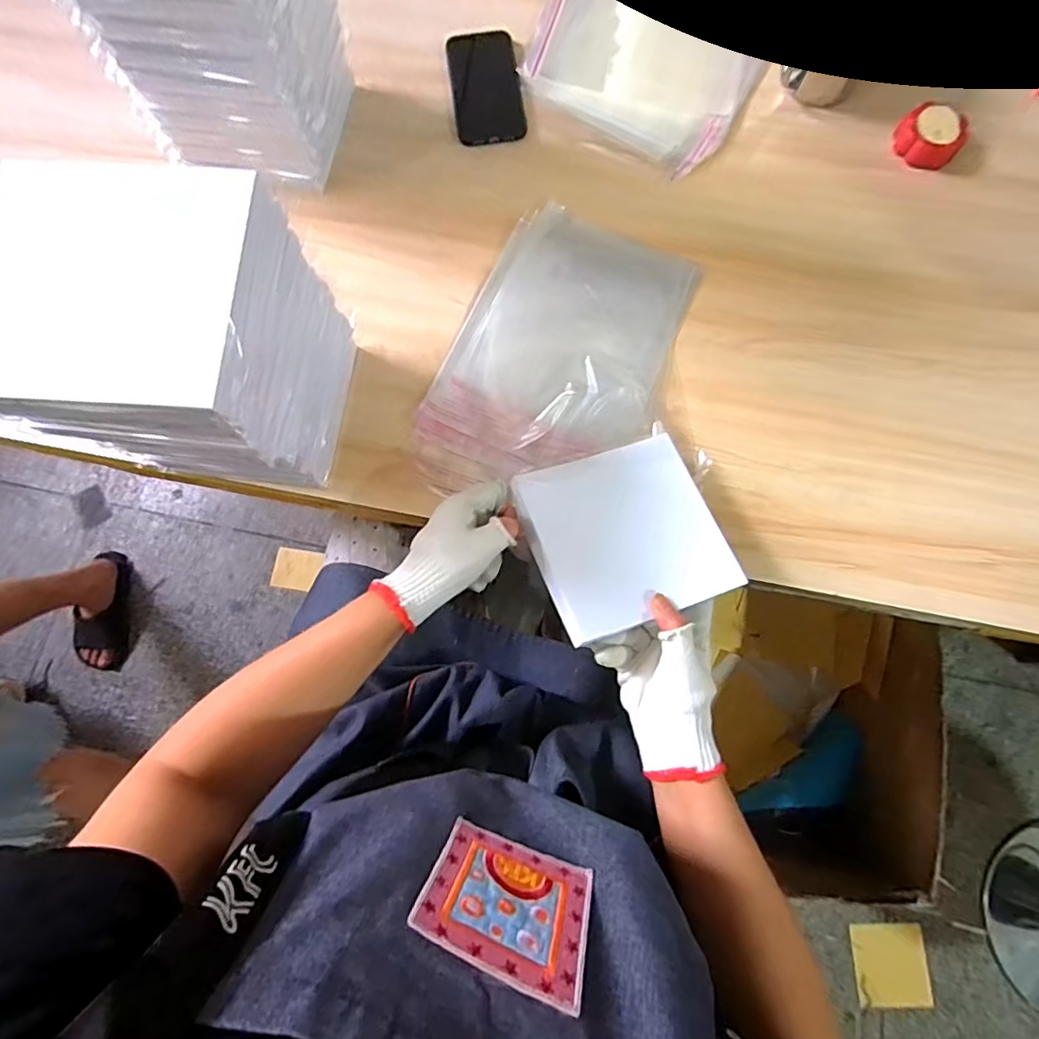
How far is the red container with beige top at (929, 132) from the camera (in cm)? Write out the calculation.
Edge pixels: (892, 135), (968, 135)
Physical size parallel to the image plane ≈ 8.3 cm
Size in the image = 968 − 892 = 76 px
Focal length ≈ 550 px
Depth = focal length × physical size ÷ size in the image = 550 × 8.3 ÷ 76 = 60.1 cm
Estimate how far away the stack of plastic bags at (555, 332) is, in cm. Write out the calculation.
Edge pixels: (580, 222), (444, 494)
Physical size parallel to the image plane ≈ 30.2 cm
Size in the image = √((580 − 444)² + (494 − 222)²) = 304 px
Depth = focal length × physical size ÷ size in the image = 550 × 30.2 ÷ 304 = 54.6 cm
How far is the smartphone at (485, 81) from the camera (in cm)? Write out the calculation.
Edge pixels: (477, 32), (493, 145)
Physical size parallel to the image plane ≈ 13.0 cm
Size in the image = √((493 − 477)² + (145 − 32)²) = 114 px
Depth = focal length × physical size ÷ size in the image = 550 × 13.0 ÷ 114 = 62.7 cm
